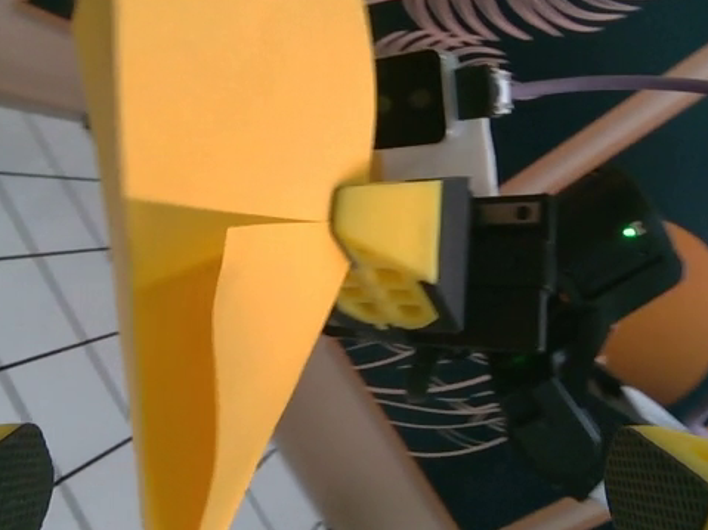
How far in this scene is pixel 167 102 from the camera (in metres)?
0.13

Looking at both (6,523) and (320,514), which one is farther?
(320,514)

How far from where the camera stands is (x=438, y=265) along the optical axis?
19.1 cm

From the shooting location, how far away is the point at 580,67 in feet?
2.21

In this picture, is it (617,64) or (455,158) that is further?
(617,64)

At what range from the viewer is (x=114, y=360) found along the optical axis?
56.5 cm

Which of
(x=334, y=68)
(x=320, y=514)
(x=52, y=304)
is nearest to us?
(x=334, y=68)

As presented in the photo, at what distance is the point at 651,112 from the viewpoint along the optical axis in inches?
26.24

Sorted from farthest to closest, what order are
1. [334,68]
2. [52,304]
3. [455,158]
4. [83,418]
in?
[52,304]
[83,418]
[455,158]
[334,68]

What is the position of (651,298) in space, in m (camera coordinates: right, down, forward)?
(0.151, 0.017, 0.307)

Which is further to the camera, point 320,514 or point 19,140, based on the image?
point 320,514

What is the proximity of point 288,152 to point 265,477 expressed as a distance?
58.3 cm

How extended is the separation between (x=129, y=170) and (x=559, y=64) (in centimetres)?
66.2

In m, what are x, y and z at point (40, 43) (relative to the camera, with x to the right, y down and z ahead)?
(-0.361, -0.256, 0.640)

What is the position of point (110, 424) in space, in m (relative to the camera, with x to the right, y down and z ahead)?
(-0.219, 0.143, 0.516)

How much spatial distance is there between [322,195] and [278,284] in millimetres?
33

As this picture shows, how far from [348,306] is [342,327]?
4.2 cm

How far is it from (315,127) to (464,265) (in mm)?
80

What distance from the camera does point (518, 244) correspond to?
0.24 metres

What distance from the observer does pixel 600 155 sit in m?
0.68

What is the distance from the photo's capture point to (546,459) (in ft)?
1.02

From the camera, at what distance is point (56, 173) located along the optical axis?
0.65 metres

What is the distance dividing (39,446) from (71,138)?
2.381ft
